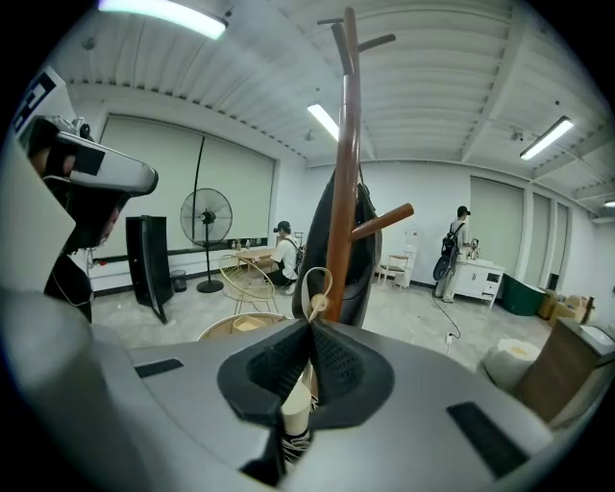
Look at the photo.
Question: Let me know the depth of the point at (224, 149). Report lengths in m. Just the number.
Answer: 2.895

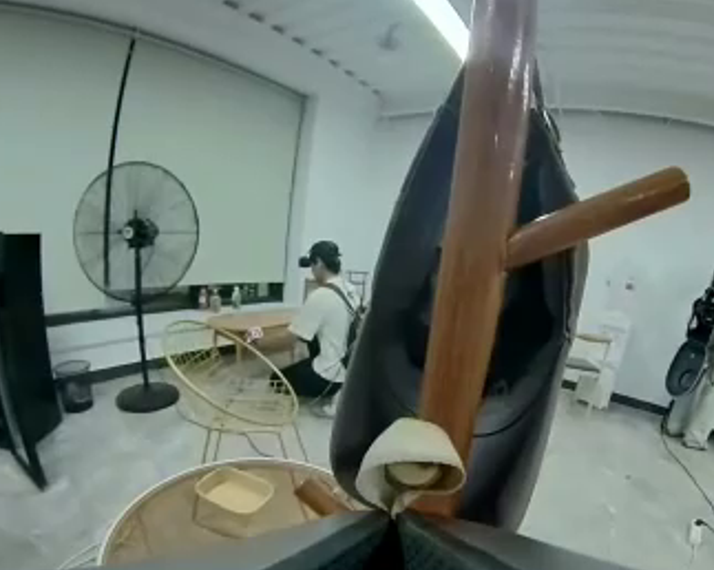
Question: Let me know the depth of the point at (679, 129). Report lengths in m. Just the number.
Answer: 2.698

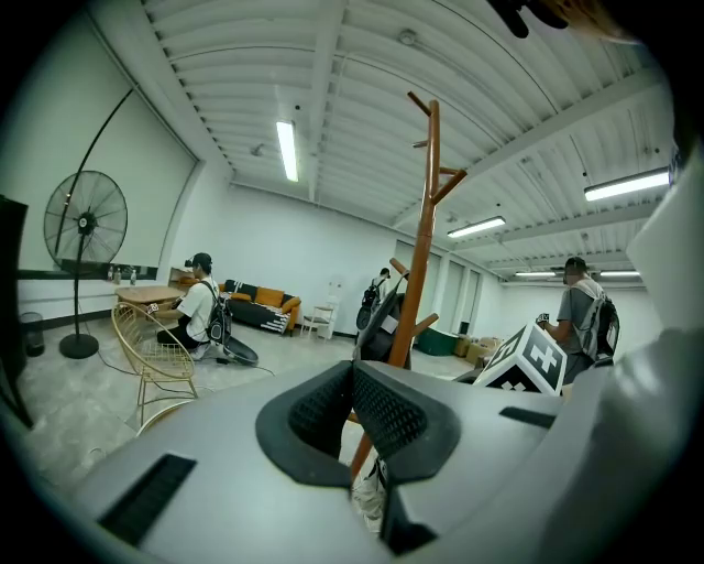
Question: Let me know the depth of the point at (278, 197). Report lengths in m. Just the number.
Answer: 4.157

